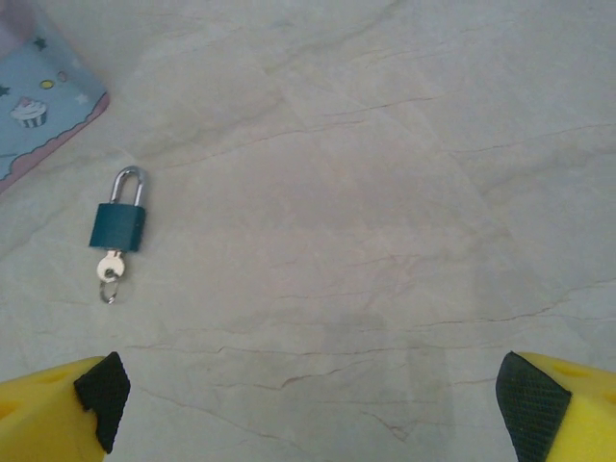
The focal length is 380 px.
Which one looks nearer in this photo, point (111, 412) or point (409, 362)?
point (111, 412)

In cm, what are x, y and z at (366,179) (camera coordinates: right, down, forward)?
(3.3, -2.7, 19.7)

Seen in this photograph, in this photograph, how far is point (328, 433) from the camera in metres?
0.168

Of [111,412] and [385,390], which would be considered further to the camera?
[385,390]

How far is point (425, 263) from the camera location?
7.17 inches

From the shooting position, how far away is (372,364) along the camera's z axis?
17.3 cm

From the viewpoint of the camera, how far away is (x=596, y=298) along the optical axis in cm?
16.9

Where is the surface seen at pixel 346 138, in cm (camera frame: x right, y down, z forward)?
(2.3, -5.1, 20.4)

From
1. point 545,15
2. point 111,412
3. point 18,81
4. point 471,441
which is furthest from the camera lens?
point 545,15

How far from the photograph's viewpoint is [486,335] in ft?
0.559

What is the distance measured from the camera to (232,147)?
0.211m

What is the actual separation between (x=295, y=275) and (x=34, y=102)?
0.163 m

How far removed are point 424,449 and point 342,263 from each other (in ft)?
0.291

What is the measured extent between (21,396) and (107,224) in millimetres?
139

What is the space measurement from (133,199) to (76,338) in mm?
78

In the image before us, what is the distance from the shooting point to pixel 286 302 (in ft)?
0.608

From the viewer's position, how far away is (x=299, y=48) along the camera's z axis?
8.79 inches

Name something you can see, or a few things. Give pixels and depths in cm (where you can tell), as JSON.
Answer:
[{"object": "padlock", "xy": [118, 226], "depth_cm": 19.7}, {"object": "key", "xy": [111, 269], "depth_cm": 19.9}, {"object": "small ring", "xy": [109, 290]}, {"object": "tin", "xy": [38, 106], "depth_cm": 19.8}]
